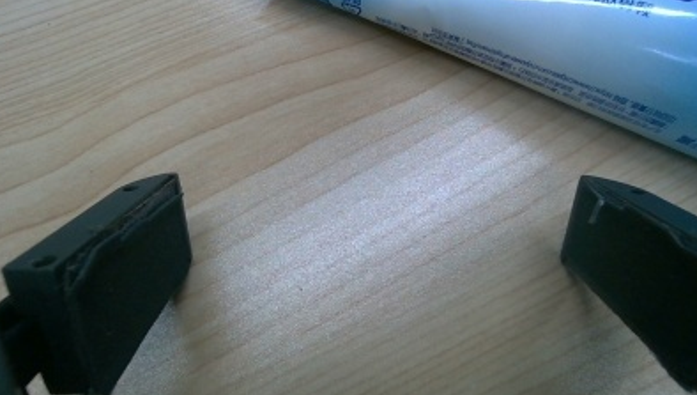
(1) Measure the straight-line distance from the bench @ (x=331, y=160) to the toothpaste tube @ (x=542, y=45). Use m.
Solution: approximately 0.06 meters
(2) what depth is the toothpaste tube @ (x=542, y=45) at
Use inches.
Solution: approximately 4 inches
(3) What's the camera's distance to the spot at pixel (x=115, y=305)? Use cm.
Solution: approximately 6 centimeters
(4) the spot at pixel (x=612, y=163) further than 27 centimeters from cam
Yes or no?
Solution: no
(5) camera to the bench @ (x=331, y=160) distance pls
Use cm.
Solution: approximately 11 centimeters
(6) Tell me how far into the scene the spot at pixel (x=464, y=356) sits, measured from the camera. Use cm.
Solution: approximately 9 centimeters
